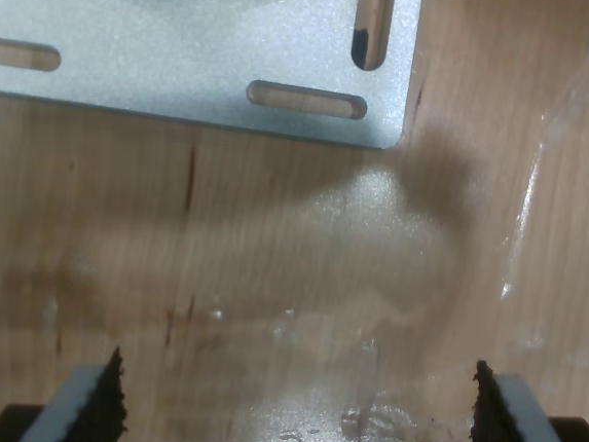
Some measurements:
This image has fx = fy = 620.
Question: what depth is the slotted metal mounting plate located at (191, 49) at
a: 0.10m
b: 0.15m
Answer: b

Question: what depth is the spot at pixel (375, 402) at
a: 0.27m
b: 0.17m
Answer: b

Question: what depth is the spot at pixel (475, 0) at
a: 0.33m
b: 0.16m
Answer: b

